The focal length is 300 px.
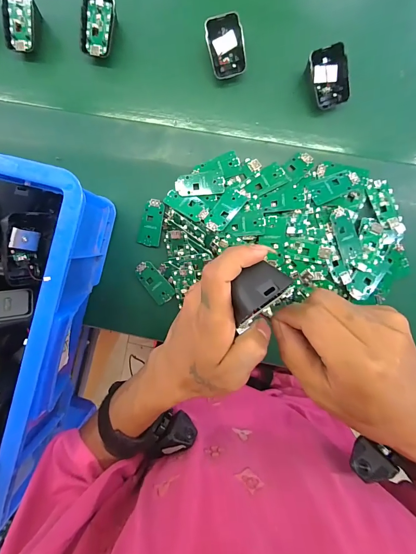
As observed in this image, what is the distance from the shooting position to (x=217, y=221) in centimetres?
38.1

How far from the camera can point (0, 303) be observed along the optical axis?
284mm

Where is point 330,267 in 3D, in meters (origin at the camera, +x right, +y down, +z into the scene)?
(0.148, -0.015, 0.385)

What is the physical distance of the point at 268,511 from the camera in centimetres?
25.5

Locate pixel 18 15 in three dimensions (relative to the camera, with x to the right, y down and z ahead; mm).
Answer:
(-255, -352, 349)

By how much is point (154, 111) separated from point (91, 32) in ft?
0.426

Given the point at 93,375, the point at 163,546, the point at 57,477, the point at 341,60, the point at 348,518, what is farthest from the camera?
the point at 93,375

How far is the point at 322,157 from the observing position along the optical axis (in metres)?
0.395

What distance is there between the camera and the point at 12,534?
26.0 cm

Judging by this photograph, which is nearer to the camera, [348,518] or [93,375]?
[348,518]

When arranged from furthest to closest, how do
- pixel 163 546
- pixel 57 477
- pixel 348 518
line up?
pixel 57 477 → pixel 348 518 → pixel 163 546

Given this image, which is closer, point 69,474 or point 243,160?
point 69,474

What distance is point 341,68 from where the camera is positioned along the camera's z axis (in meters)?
0.367

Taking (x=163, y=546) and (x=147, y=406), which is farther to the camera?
(x=147, y=406)

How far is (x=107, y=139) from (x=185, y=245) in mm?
187

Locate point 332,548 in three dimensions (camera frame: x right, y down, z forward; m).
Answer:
(0.081, 0.180, 0.230)

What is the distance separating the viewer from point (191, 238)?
390 millimetres

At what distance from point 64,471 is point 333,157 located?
47.6 centimetres

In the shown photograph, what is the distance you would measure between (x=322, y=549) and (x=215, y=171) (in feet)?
1.204

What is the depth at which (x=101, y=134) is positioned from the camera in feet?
1.290

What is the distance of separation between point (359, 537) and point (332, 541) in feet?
0.083

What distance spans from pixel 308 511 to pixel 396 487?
0.517 ft

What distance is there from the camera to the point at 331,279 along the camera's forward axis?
38.8 centimetres
